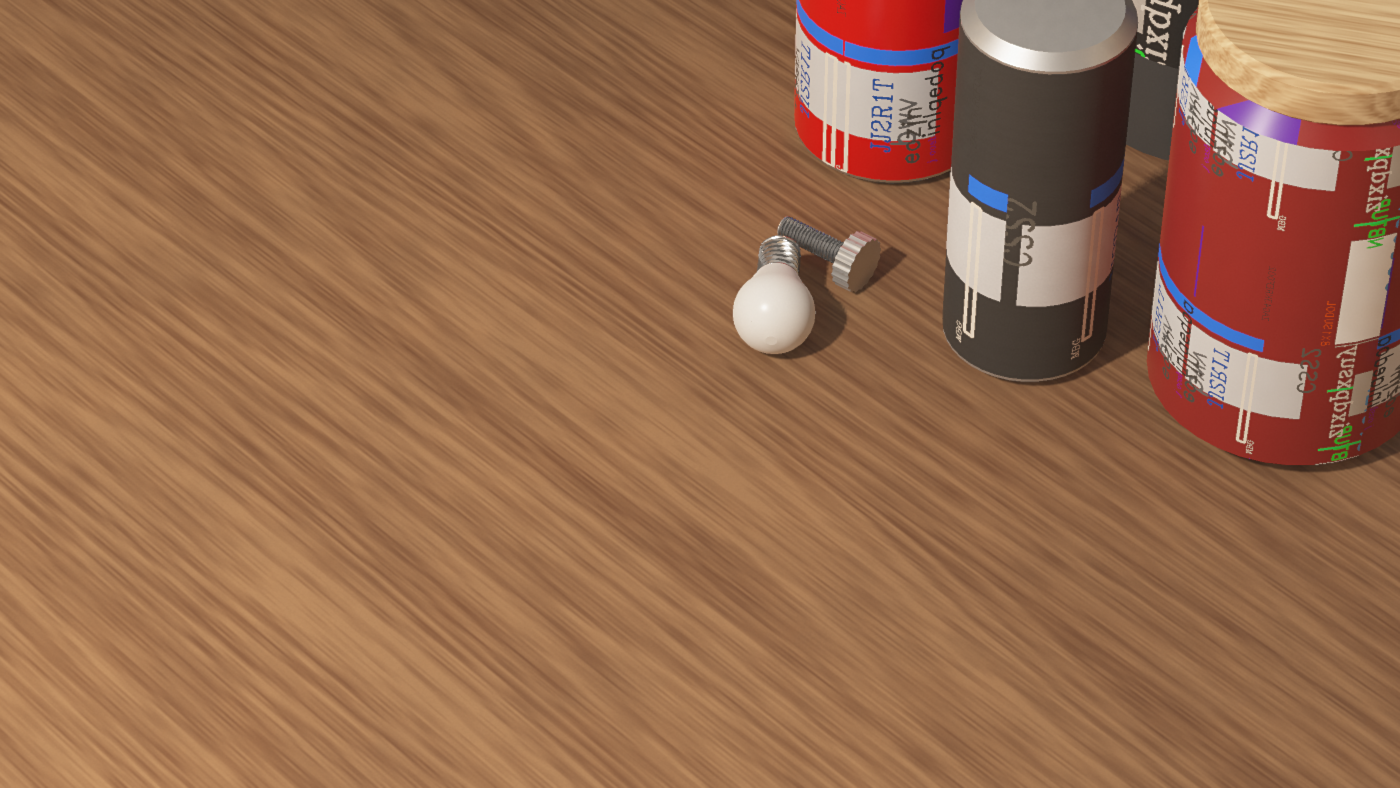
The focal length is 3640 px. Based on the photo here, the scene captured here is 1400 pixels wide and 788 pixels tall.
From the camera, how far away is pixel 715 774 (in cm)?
104.5

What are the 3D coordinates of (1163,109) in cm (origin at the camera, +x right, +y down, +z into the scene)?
(15.6, -9.6, 122.6)

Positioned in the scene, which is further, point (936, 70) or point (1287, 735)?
point (936, 70)

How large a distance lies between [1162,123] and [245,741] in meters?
0.388

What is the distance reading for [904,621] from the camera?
108.7cm

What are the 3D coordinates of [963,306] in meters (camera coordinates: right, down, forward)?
(0.083, -0.028, 1.148)

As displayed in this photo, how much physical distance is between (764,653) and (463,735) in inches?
3.67

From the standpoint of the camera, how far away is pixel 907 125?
1209mm

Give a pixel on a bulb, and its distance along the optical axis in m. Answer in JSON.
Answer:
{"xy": [775, 300], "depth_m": 1.153}

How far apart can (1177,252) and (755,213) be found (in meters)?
0.174

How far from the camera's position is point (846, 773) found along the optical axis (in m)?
1.045

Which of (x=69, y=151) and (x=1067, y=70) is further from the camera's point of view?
(x=69, y=151)

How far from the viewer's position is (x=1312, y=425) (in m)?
1.114

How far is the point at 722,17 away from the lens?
129.8 cm

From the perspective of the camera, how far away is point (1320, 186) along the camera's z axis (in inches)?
41.25

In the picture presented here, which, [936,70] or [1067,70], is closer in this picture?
[1067,70]

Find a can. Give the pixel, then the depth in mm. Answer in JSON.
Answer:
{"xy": [1036, 182], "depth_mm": 1098}

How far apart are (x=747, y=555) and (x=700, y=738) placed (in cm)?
7.4

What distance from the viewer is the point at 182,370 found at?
1.167 metres
